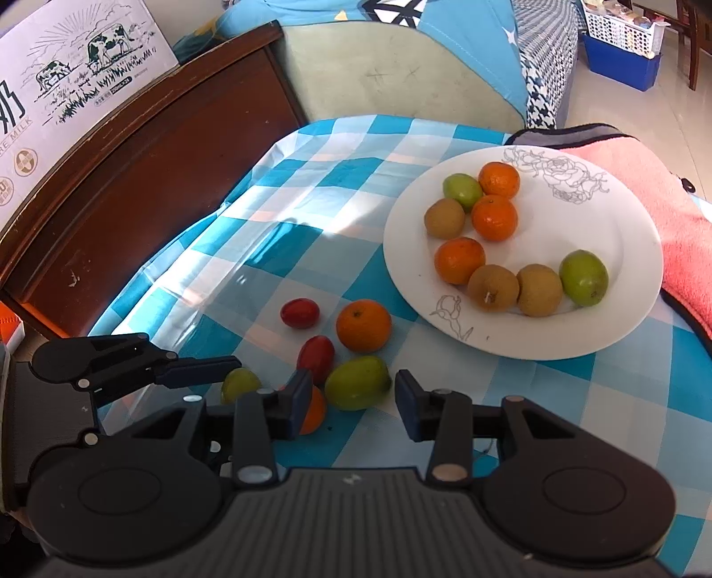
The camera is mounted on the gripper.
From the camera, how far is the dark wooden headboard at column 133, row 178 (m)? Tell me briefly. Estimated at 0.282 m.
From the camera, how far is the white plate at column 623, row 285 (m)? Tell me briefly. Estimated at 0.149 m.
From the camera, how far is the point at column 563, row 136 (m)? Tell me briefly. Estimated at 0.243 m.
From the camera, how far is the point at column 251, row 148 (m)? Tell me briefly. Estimated at 0.398 m.
From the camera, how far is the point at column 479, row 36 (m)? Tell me briefly. Estimated at 0.231 m.
From the camera, how far is the point at column 418, row 511 (m)? Tell me briefly. Estimated at 0.046 m.
Find the distance between the dark wooden headboard at column 133, row 178 and the white plate at column 623, row 285. Give it in m. Tell me briefly. I'd say 0.435 m.
the depth at the point at column 425, row 262 (m)? Tell me briefly. It's roughly 0.213 m from the lens.
